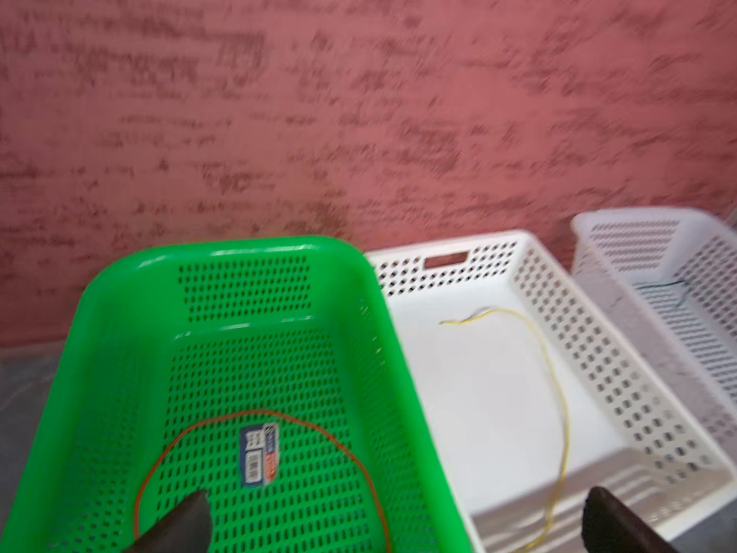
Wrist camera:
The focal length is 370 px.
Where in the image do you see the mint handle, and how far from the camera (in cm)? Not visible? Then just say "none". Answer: none
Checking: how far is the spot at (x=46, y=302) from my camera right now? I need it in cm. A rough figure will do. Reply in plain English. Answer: Looks like 42 centimetres.
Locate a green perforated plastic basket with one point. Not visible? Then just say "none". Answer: (x=237, y=248)
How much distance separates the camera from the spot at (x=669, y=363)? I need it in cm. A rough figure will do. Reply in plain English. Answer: Close to 37 centimetres.
